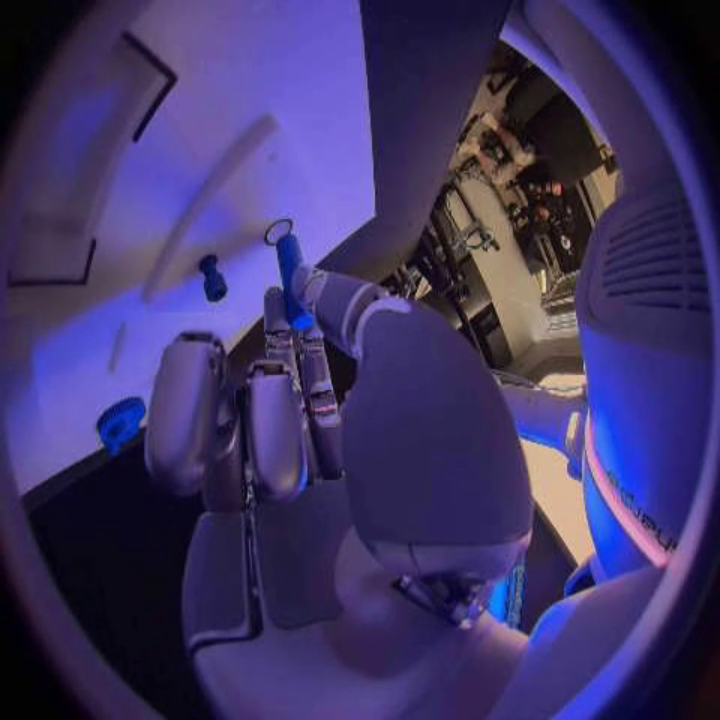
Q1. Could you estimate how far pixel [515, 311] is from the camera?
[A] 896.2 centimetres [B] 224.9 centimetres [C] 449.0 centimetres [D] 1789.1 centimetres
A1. [B]

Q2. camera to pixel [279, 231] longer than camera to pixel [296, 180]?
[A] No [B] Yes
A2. [B]

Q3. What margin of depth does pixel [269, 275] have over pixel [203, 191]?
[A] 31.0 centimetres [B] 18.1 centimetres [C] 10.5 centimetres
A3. [C]

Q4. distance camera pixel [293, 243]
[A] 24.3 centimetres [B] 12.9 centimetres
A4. [B]

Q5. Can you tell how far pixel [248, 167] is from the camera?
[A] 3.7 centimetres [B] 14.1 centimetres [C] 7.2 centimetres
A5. [C]

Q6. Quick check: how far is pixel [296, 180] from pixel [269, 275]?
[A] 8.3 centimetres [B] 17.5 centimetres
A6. [A]

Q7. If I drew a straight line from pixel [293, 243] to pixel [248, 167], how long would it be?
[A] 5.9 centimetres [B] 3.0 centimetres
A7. [A]

